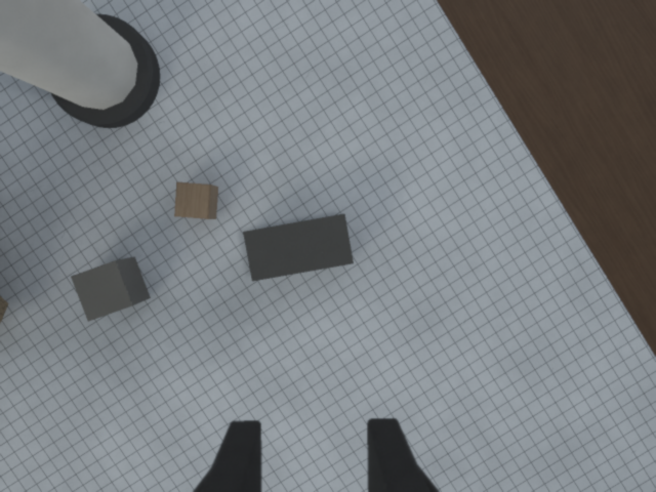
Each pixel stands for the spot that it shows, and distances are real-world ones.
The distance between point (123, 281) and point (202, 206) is 86 millimetres.
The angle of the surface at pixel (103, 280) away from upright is 90°.
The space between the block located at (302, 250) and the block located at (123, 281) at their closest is 98 millimetres.
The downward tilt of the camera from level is 87°.
